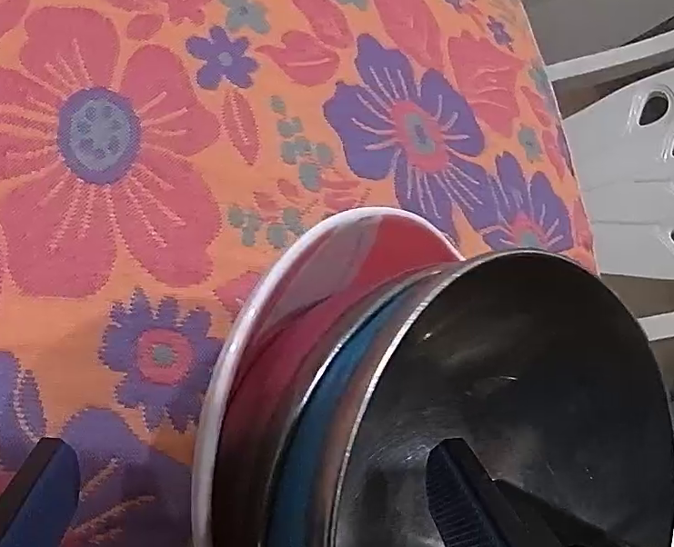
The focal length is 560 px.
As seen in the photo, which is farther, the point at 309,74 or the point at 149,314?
the point at 309,74

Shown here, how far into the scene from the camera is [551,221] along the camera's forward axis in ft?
1.096

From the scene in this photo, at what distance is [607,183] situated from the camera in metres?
0.607

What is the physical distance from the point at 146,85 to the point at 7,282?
0.089 m

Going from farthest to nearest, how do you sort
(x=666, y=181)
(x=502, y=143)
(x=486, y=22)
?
(x=666, y=181)
(x=486, y=22)
(x=502, y=143)

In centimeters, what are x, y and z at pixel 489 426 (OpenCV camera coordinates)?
(4.4, 4.3, 15.1)

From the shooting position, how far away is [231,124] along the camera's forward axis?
0.680 ft

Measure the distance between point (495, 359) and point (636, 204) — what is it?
543 millimetres

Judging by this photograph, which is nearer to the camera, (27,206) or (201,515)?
(201,515)

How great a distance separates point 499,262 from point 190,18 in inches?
6.61

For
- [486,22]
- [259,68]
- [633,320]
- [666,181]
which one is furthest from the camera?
[666,181]

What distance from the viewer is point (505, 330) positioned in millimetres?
142

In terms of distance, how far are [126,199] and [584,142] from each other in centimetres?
60.9

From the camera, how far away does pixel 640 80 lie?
60.5 cm

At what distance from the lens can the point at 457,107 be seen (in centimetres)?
30.7

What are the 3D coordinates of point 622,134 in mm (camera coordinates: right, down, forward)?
(352, -169, 606)

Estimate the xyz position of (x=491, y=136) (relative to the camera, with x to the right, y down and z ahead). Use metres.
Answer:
(0.094, -0.081, 0.320)

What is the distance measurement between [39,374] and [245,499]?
8.2 centimetres

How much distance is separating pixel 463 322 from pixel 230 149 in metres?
0.112

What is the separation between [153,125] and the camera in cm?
18.5

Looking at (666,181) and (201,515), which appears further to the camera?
(666,181)

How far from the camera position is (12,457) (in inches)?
5.01

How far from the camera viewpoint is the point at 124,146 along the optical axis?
0.578ft
